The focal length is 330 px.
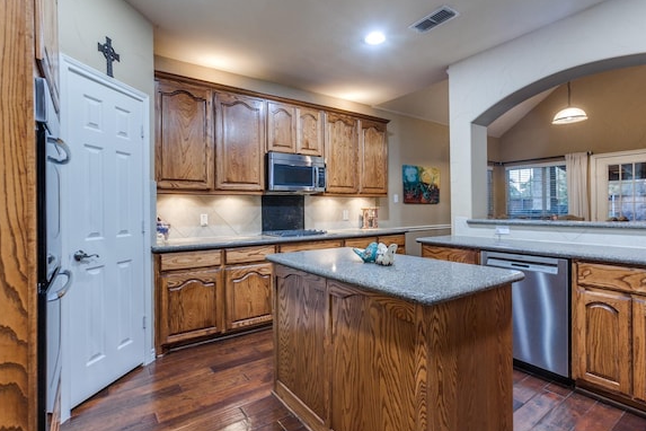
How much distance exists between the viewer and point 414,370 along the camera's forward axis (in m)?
1.23

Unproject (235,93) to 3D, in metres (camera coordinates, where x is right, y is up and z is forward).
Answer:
(-0.91, 1.27, 3.47)

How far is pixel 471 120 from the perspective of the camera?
333 centimetres

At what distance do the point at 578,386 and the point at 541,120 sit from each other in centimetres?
632

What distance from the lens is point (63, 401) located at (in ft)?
6.43

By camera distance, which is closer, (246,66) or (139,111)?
(139,111)

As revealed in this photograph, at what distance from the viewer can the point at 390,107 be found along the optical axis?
17.3ft

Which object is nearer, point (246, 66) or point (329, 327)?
point (329, 327)

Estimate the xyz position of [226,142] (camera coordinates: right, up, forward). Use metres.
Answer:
(-0.98, 0.74, 3.41)

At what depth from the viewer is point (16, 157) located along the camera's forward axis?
789 mm

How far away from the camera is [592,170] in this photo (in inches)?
239

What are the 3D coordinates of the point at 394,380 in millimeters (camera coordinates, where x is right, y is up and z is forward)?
(286, -662, 1322)

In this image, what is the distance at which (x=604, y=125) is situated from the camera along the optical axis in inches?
233

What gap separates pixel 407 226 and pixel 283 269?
12.6 ft

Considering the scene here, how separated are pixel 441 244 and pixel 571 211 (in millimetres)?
5096

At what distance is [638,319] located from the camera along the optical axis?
72.9 inches

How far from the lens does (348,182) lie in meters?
4.46

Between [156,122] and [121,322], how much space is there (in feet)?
5.55

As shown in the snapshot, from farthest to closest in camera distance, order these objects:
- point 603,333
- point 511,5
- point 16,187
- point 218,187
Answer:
1. point 218,187
2. point 511,5
3. point 603,333
4. point 16,187

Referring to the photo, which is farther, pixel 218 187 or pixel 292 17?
pixel 218 187

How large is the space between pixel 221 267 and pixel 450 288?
234 centimetres

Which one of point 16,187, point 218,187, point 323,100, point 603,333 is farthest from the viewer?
point 323,100

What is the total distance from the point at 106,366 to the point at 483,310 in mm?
2439
